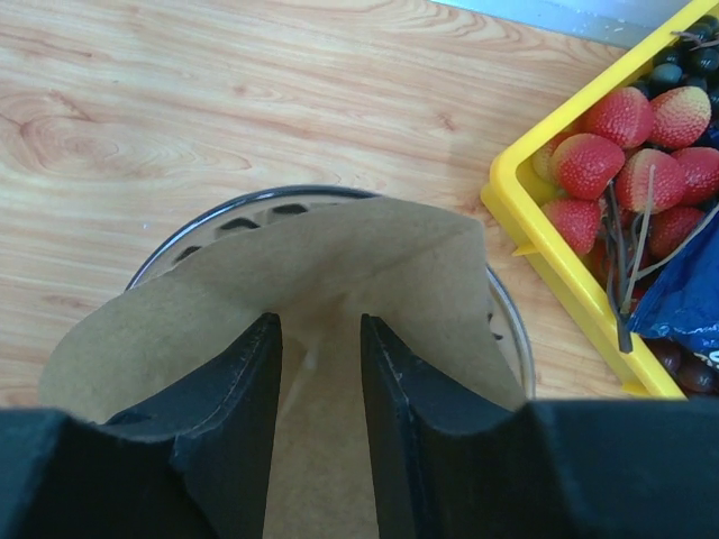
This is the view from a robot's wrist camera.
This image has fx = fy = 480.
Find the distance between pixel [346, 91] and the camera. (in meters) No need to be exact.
0.34 m
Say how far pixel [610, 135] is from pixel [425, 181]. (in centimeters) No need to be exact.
12 cm
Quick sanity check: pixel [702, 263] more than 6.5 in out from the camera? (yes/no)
yes
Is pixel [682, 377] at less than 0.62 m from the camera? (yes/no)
yes
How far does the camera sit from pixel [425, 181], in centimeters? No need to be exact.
35 cm
